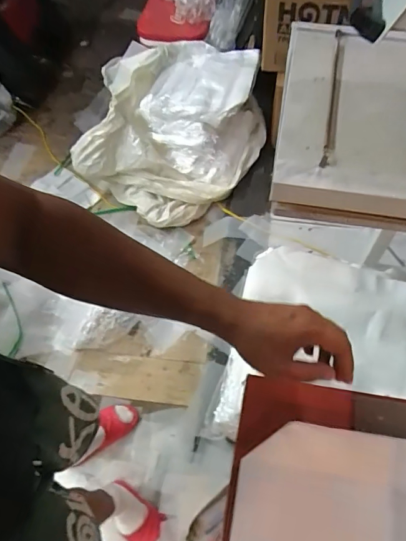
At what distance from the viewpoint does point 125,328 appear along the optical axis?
1556 mm

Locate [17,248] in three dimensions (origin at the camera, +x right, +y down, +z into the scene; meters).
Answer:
(-0.175, -0.020, 0.391)

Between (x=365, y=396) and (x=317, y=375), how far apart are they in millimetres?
123

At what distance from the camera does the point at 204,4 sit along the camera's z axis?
73.77 inches

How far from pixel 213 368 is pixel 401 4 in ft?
3.786

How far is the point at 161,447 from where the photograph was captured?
1324 mm

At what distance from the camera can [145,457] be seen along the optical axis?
130.8cm

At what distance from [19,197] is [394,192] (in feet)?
1.642

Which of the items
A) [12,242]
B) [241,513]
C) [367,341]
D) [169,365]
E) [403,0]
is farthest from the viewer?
[169,365]

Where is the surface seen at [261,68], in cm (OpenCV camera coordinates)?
(24.0, -82.8, 168.5)

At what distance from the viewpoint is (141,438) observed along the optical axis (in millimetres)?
1344

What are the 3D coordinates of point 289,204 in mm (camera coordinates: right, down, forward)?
(139, -105, 652)

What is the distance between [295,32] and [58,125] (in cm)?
166.9

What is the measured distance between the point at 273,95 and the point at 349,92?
1010 millimetres

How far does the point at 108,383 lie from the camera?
1.463 meters

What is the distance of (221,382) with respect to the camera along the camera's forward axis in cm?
97.9

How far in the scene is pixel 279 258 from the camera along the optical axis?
3.391 feet

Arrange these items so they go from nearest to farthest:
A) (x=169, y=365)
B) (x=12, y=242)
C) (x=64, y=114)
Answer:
(x=12, y=242)
(x=169, y=365)
(x=64, y=114)

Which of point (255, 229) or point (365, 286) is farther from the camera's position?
point (255, 229)

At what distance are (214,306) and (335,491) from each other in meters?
0.243

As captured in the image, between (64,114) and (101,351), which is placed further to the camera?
(64,114)

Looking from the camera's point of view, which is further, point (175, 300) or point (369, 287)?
point (369, 287)

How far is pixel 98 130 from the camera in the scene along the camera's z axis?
161.1 cm
